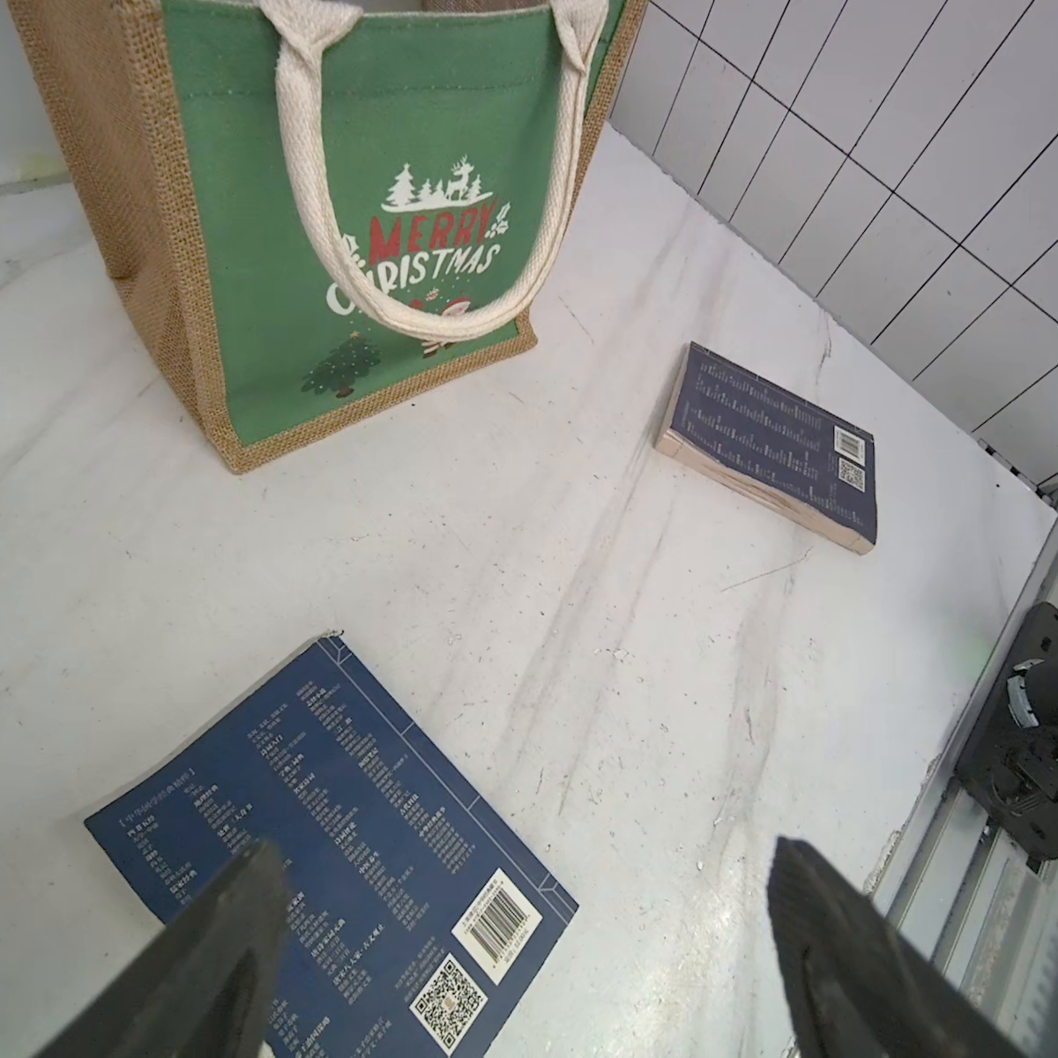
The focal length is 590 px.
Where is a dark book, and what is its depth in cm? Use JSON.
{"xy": [741, 431], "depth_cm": 47.7}
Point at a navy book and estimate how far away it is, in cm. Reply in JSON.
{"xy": [429, 912], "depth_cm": 26.9}
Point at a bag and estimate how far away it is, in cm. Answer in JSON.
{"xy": [330, 226], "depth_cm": 23.2}
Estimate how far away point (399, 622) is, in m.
0.341
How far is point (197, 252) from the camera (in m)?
0.249
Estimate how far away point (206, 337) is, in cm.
28.4
